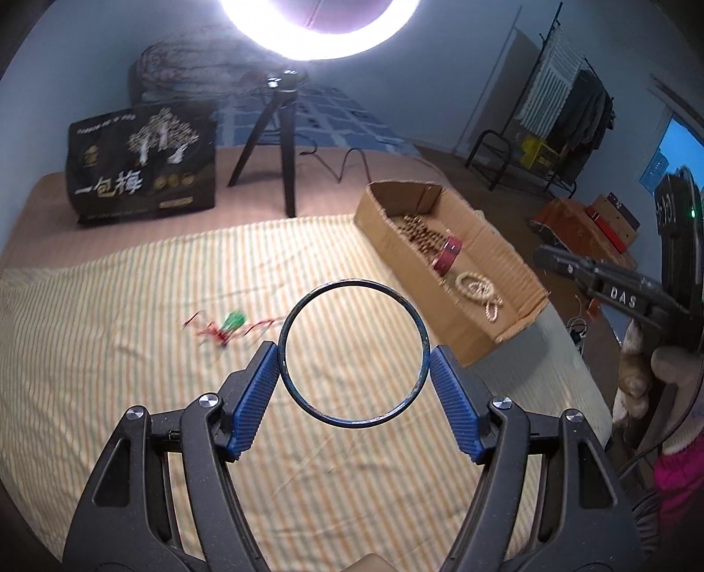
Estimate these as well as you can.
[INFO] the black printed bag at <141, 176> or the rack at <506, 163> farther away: the rack
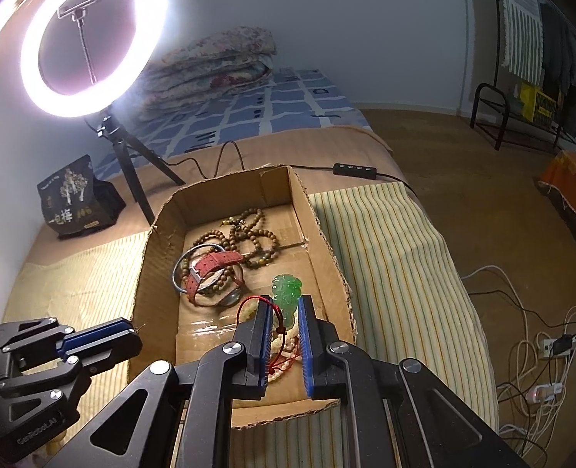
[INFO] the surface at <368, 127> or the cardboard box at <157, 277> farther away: the surface at <368, 127>
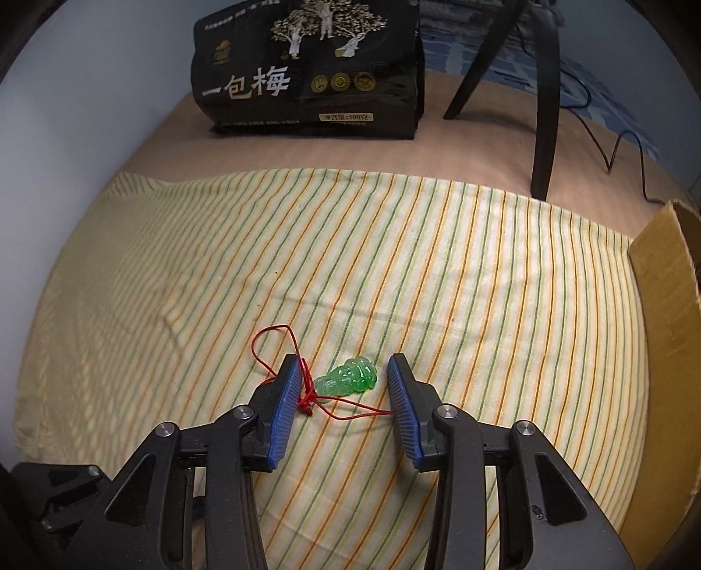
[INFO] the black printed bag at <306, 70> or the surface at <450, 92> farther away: the surface at <450, 92>
